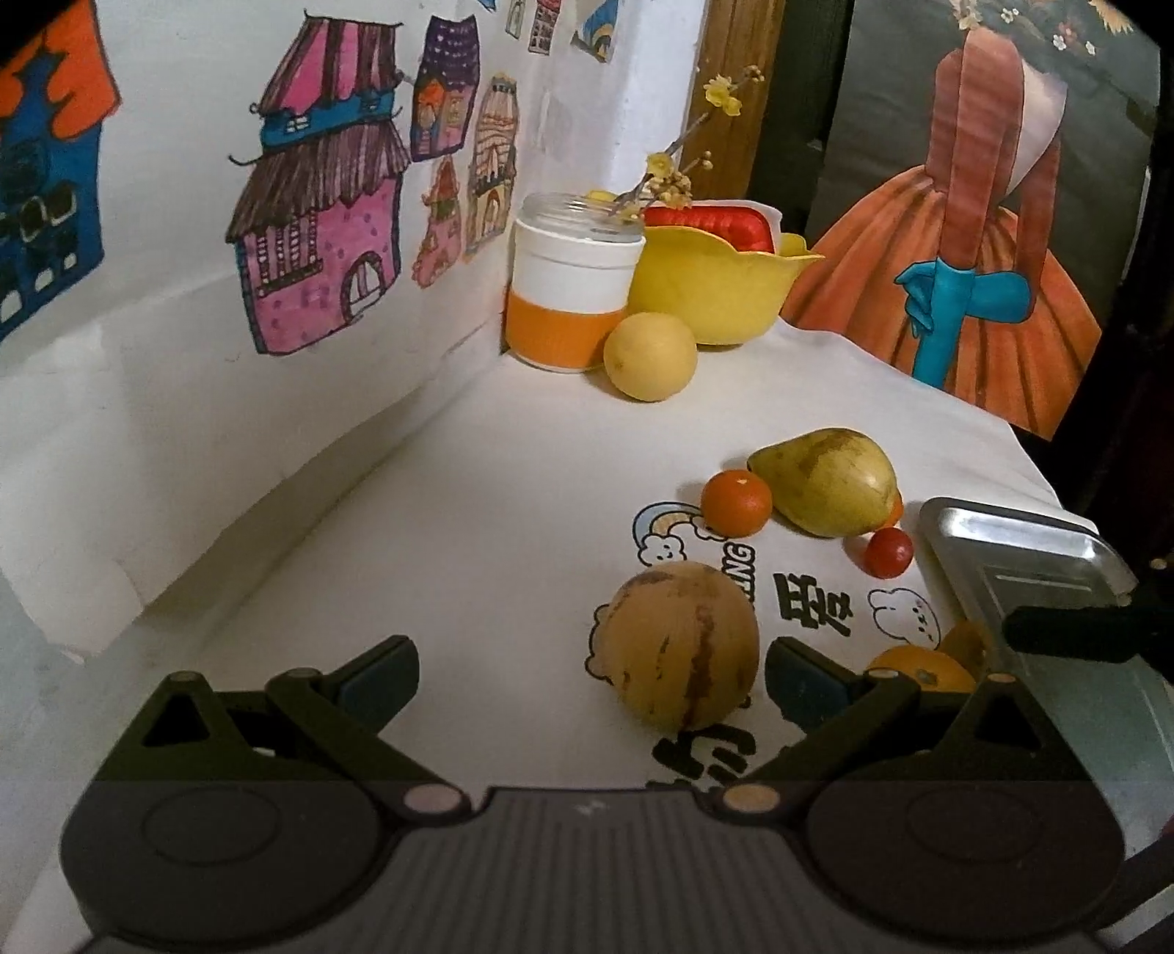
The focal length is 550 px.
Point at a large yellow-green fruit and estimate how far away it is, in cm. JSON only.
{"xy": [679, 630], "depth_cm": 14.4}
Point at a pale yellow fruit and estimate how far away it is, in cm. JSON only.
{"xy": [650, 352], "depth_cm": 30.8}
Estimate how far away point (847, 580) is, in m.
0.231
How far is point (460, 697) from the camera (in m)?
0.157
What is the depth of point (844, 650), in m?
0.197
